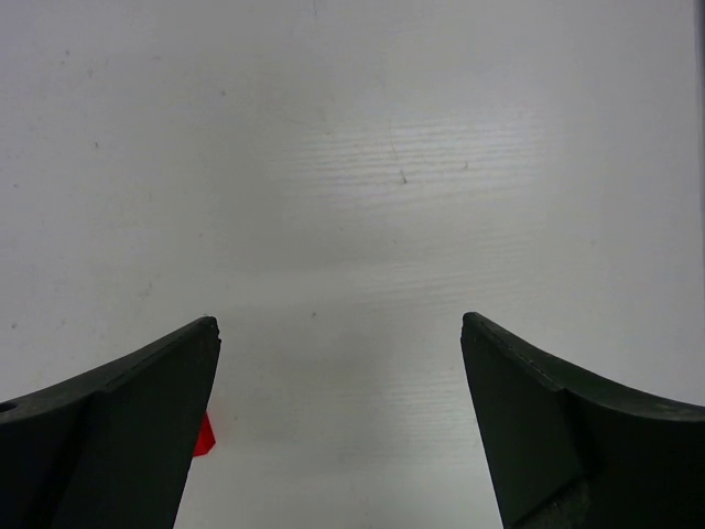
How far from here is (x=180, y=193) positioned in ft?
0.891

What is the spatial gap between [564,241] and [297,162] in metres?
0.170

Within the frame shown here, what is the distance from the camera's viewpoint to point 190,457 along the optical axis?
122 mm

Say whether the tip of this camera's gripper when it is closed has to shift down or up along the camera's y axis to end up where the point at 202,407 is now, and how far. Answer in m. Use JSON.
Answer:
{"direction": "down", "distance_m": 0.023}

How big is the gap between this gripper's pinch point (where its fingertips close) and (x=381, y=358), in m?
0.132

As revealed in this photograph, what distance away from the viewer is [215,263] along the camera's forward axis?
0.274m

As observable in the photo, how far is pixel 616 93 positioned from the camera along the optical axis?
25.6cm

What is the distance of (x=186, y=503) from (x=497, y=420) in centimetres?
25.7

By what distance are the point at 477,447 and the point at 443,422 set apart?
27 millimetres

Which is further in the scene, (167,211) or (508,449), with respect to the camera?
(167,211)

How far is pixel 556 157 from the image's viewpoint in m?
0.260

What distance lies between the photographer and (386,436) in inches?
10.90

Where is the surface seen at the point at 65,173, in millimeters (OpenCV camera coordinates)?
(-184, -60, 274)

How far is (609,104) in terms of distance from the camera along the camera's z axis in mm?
257

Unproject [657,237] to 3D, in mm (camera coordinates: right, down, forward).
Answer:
(183, -18, 261)

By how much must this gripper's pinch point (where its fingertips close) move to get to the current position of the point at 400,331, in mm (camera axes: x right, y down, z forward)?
(34, 20, 123)

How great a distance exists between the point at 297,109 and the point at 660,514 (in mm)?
256

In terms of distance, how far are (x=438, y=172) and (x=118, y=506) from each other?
22.9 centimetres

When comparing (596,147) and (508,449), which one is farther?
(596,147)

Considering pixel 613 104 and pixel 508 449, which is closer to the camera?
pixel 508 449

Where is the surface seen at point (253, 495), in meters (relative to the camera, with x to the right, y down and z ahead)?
(-0.066, 0.149, 0.283)

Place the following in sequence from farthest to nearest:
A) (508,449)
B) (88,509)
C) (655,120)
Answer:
(655,120)
(508,449)
(88,509)

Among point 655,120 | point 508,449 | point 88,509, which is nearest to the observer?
point 88,509

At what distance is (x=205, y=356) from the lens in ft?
0.443

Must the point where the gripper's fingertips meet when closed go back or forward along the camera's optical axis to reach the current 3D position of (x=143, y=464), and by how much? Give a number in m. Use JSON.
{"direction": "back", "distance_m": 0.053}

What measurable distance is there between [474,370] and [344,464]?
180 millimetres

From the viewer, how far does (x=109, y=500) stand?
0.083 metres
